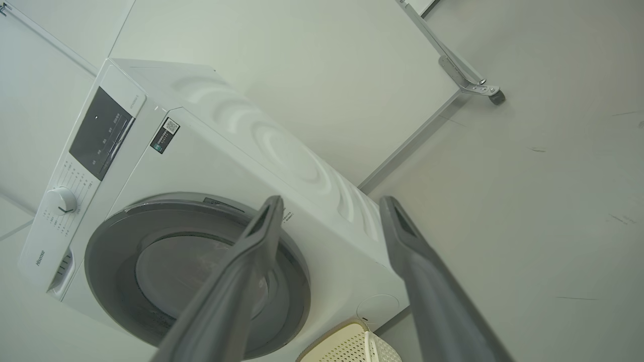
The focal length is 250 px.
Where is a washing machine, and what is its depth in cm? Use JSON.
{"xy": [177, 159], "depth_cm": 42.3}
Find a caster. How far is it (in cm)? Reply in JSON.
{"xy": [497, 98], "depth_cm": 85.9}
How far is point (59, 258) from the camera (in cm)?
51.2
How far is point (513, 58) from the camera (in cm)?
96.3
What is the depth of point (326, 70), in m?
0.903
